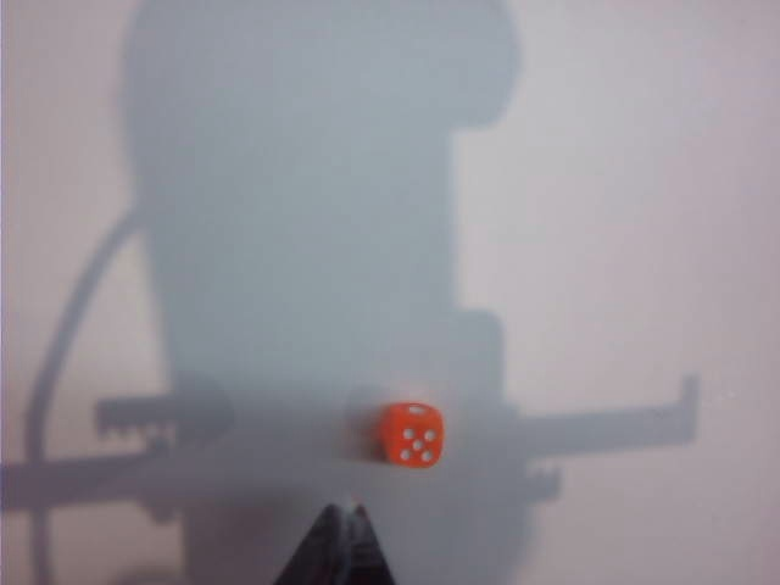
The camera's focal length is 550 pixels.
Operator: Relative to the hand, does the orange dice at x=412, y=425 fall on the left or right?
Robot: Right.
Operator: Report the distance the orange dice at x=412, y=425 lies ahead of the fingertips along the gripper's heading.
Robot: About 0.031 meters.
